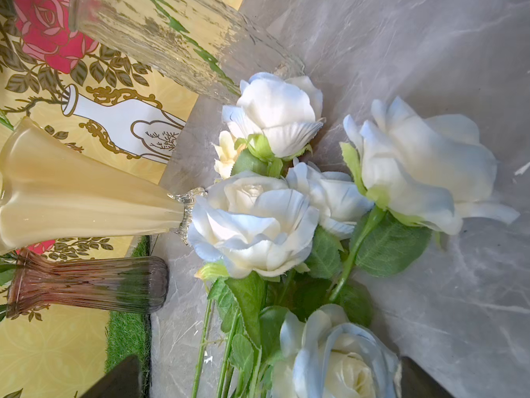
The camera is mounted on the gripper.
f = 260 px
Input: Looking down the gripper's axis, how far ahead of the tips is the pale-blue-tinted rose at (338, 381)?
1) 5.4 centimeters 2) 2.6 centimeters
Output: 2) 2.6 centimeters
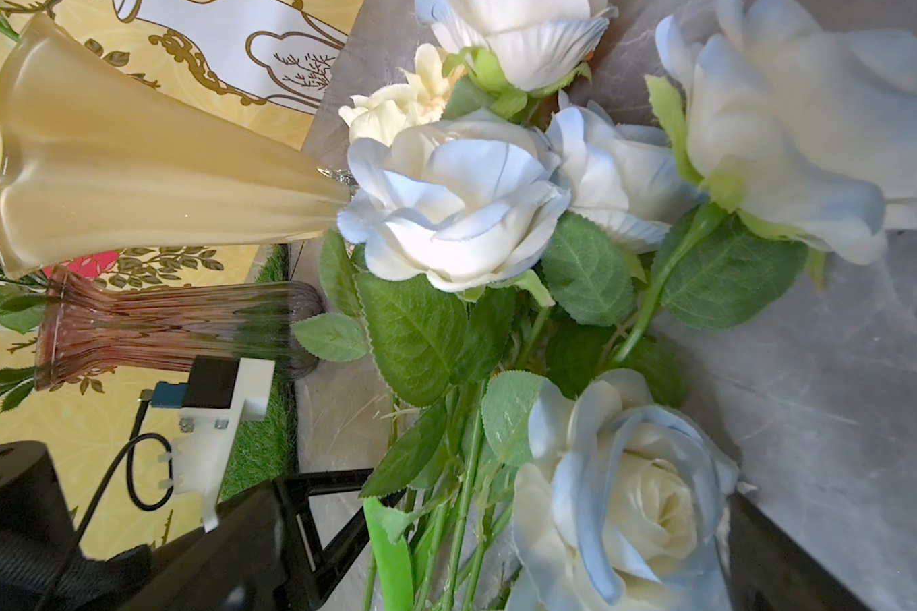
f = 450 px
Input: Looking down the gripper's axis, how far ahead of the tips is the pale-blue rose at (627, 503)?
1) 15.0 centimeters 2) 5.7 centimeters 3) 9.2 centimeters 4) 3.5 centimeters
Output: 4) 3.5 centimeters
